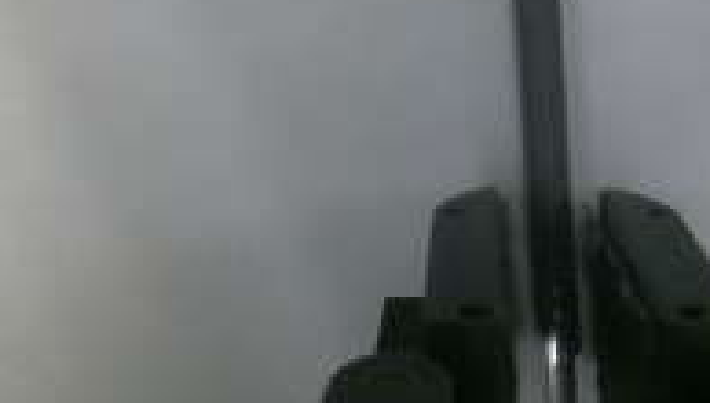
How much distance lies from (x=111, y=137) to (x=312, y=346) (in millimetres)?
40

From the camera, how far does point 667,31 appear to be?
0.322 ft

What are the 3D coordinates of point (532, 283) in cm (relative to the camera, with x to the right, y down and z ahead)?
(2.1, 1.0, 9.3)

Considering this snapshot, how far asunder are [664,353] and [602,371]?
17 millimetres

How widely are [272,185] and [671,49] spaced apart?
5.6cm

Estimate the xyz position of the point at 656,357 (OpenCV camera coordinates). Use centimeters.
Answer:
(2.7, 1.4, 6.7)

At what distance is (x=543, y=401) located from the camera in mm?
109

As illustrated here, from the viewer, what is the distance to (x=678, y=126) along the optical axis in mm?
100

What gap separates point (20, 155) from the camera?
0.117m

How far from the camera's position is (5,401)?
0.408ft

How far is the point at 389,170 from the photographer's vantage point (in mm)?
108

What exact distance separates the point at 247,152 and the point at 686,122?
0.059m

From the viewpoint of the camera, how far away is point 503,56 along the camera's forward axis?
0.103m

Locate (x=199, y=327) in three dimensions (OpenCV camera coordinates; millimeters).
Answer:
(-21, 18, 117)

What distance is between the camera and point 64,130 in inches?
4.54

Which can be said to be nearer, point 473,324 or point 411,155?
point 473,324

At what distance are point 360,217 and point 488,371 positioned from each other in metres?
0.043

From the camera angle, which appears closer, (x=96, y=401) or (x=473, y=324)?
(x=473, y=324)

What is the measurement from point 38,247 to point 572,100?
0.077 metres

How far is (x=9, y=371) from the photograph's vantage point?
12.3 cm
